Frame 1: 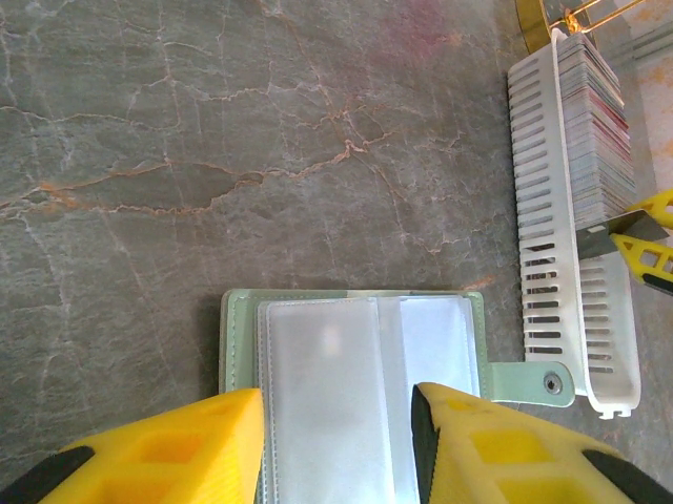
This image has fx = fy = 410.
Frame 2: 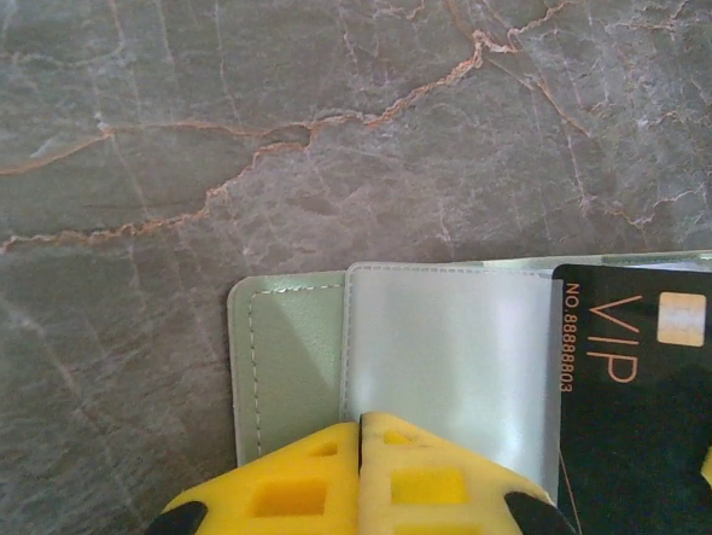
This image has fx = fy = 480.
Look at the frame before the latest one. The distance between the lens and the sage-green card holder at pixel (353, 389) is 6.2 in.
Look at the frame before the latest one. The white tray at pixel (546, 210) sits 11.0 in from the camera.
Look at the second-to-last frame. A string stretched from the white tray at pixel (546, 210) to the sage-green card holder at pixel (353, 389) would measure 7.9 in.
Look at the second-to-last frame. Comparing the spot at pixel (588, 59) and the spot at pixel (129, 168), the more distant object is the spot at pixel (588, 59).
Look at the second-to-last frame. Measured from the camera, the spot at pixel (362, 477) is 6.2 in away.
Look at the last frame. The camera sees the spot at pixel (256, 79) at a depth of 3.6 in.
